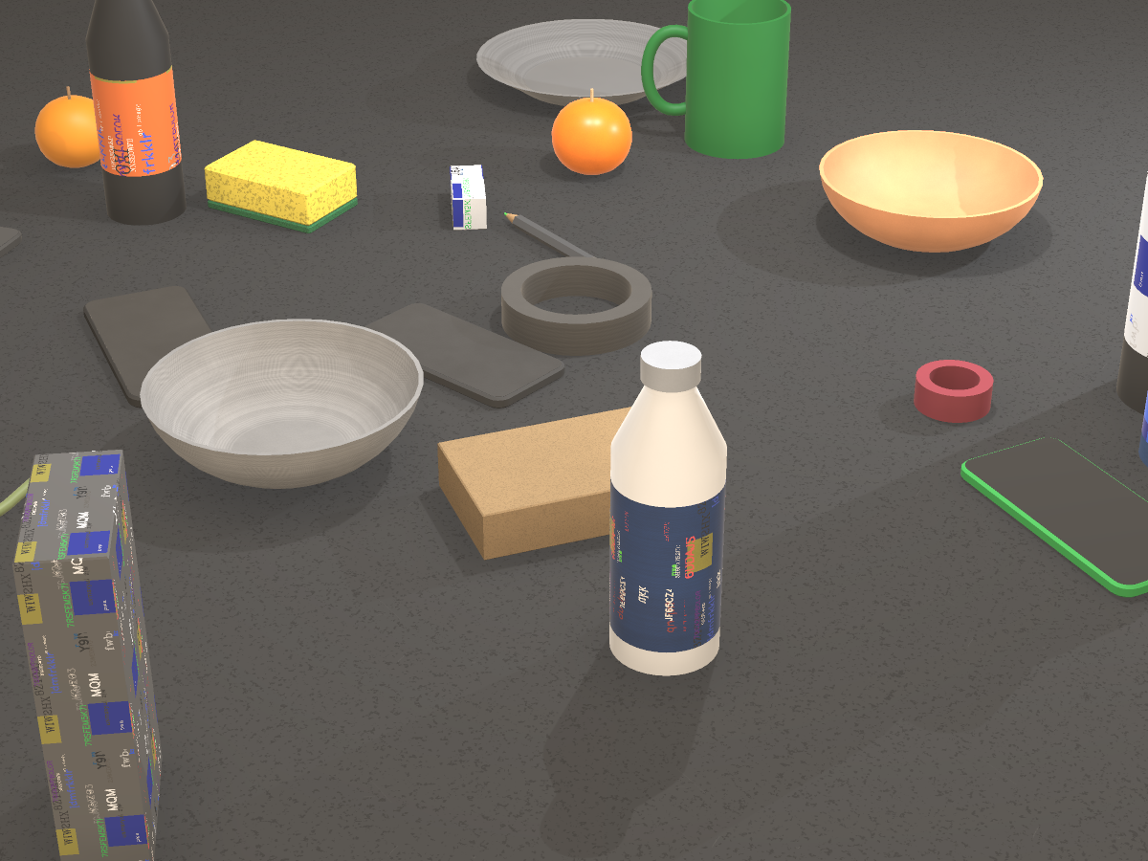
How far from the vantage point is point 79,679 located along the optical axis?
90.5 centimetres

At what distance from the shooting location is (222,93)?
1.825m

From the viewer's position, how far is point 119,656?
901 mm

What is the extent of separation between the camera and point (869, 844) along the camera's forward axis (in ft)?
3.237

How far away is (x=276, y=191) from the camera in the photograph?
157.1 centimetres

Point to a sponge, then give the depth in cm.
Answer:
(281, 186), 156.8 cm

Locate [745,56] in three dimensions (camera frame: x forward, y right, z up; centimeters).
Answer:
(165.3, 13.5, 29.4)

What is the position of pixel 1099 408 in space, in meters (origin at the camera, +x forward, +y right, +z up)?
(1.343, 0.336, 0.014)

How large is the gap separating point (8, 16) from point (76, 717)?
1.243 metres

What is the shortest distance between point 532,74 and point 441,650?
850mm

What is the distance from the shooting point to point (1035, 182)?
154.9 centimetres

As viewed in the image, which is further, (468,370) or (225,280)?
(225,280)

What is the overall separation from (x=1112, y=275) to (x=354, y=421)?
0.567 meters

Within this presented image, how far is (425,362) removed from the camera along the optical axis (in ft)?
4.534

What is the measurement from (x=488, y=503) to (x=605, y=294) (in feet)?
1.071

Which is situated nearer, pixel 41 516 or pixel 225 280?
pixel 41 516

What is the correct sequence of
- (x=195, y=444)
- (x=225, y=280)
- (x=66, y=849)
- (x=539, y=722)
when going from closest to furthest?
(x=66, y=849) < (x=539, y=722) < (x=195, y=444) < (x=225, y=280)

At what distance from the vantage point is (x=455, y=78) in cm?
185.3
